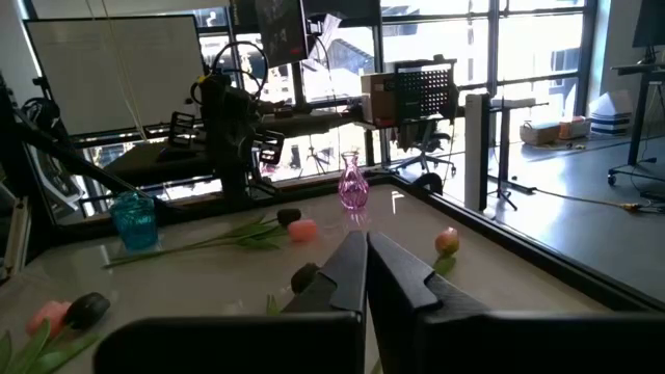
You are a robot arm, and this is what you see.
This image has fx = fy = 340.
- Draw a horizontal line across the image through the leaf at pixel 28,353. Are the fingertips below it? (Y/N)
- N.
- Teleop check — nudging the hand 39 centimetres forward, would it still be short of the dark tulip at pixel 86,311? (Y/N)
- N.
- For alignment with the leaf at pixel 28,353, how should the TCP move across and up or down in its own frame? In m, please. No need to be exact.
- Left: 0.34 metres; down: 0.23 metres.
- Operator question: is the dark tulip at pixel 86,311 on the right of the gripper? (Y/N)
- N.
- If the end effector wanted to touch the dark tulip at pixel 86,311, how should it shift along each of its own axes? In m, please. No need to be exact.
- Left: 0.30 metres; down: 0.22 metres; forward: 0.21 metres.
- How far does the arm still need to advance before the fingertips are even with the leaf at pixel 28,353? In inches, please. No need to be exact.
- 7 inches.
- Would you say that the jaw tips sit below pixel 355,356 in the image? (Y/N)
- N.
